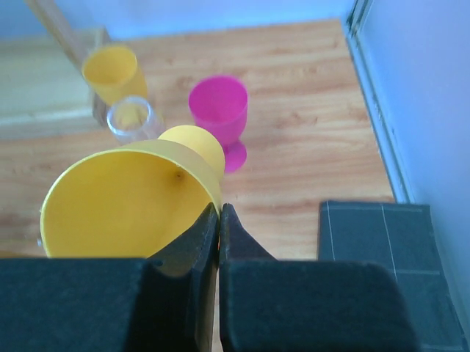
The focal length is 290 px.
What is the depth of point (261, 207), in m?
0.49
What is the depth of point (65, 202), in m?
0.14
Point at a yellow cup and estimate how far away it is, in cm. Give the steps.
Position in the image: (111, 70)
Endpoints: (86, 79), (140, 69)
Size in the image = sqrt((140 - 86)**2 + (79 - 69)**2) = 55 px
Actual size ~ 8.4 cm
Depth = focal length * actual size / size in the image = 290 * 8.4 / 55 = 44.3 cm
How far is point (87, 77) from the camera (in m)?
0.43
